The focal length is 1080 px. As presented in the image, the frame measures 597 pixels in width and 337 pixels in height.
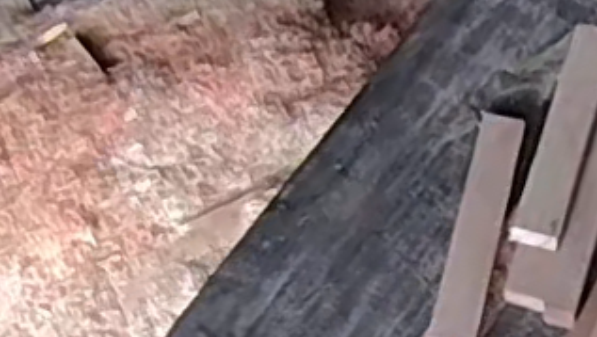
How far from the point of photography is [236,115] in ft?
3.904

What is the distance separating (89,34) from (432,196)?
0.781 meters

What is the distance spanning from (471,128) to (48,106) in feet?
2.318

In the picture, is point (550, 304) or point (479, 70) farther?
point (479, 70)

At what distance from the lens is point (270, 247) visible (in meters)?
0.600

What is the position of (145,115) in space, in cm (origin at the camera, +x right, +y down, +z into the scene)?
(-16.2, -5.6, 118.4)

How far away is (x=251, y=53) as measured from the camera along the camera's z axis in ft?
3.976

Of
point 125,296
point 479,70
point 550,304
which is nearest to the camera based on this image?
point 550,304

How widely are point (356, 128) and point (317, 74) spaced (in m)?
0.612

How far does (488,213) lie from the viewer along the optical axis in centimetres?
57.9

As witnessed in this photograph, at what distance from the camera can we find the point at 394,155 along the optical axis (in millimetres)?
618

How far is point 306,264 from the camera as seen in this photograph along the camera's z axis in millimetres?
591

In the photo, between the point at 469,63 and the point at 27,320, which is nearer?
the point at 469,63

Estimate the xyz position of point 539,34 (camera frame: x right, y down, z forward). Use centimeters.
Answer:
(14.6, -8.1, 64.7)

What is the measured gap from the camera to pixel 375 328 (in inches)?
22.46

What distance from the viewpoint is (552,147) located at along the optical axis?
1.887 feet

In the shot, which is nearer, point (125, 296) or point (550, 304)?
point (550, 304)

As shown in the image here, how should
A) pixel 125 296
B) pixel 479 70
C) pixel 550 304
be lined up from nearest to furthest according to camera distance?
pixel 550 304 < pixel 479 70 < pixel 125 296

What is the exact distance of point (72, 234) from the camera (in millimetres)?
1154

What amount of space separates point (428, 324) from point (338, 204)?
0.290 feet

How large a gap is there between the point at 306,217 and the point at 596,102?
172 mm

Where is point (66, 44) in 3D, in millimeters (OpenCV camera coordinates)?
(-266, -143, 1290)

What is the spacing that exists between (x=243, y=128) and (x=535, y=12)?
576 millimetres
